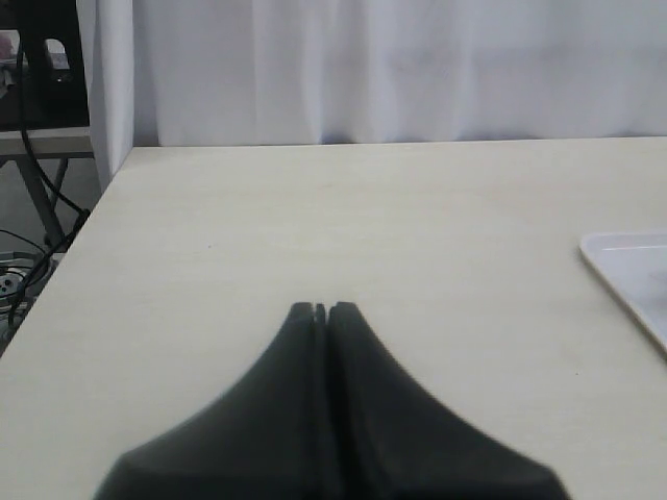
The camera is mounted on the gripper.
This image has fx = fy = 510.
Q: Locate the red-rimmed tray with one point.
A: No red-rimmed tray visible
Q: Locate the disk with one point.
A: Disk not found
Q: Range to the spot at pixel (237, 270)? Write numbers in words.
A: Forty-seven centimetres
Q: What depth does the camera see the spot at pixel (461, 164) at? Write numbers in words.
A: Sixty-five centimetres
Q: Give the pixel coordinates of the tray.
A: (631, 275)
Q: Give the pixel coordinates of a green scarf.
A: Not in frame
